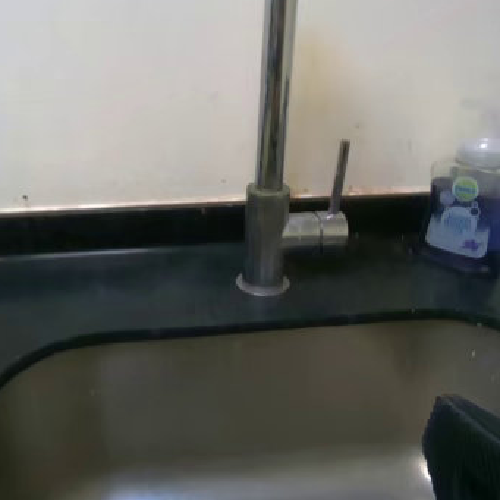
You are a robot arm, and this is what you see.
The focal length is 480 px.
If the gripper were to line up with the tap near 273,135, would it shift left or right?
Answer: right
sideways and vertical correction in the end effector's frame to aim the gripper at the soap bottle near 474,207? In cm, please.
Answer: 24.0 cm to the right; 9.5 cm down.
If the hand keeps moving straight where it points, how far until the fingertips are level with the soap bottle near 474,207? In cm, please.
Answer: Approx. 31.7 cm.
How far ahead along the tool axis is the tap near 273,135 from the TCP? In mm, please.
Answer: 286 mm.
